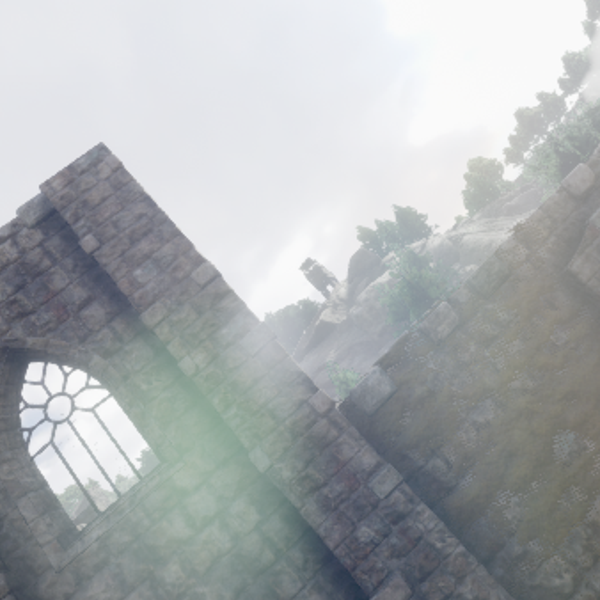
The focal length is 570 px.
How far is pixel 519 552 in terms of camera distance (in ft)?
25.3

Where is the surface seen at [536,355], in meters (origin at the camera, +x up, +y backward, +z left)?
(-0.82, -8.47, -3.54)

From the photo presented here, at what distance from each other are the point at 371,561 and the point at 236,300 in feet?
13.1

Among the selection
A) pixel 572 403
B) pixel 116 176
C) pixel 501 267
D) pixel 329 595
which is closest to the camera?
pixel 329 595

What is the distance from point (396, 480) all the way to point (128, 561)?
3.75 metres

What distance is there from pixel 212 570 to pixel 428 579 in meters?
2.82

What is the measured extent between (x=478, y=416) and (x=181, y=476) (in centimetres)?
431

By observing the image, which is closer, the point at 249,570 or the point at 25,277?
the point at 249,570

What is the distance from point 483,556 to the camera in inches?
304

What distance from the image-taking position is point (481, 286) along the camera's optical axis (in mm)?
8795

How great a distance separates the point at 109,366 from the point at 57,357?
0.98 meters

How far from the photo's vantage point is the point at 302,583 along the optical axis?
7.70 metres

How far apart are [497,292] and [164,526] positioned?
5951 millimetres

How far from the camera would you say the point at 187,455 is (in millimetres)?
8292

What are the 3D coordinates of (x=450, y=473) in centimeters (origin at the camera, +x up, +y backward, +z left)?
(-240, -806, -210)

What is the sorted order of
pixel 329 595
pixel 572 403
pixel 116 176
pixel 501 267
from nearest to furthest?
pixel 329 595 → pixel 572 403 → pixel 501 267 → pixel 116 176

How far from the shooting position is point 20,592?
7.81m

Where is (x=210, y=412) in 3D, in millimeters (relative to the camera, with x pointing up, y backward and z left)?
(-1631, -8477, 1310)

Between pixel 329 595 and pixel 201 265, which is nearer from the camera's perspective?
pixel 329 595

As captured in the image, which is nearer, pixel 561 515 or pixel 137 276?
pixel 561 515

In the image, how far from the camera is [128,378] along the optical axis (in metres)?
8.70

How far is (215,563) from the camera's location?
7822 mm

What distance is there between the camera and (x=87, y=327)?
8.99 m
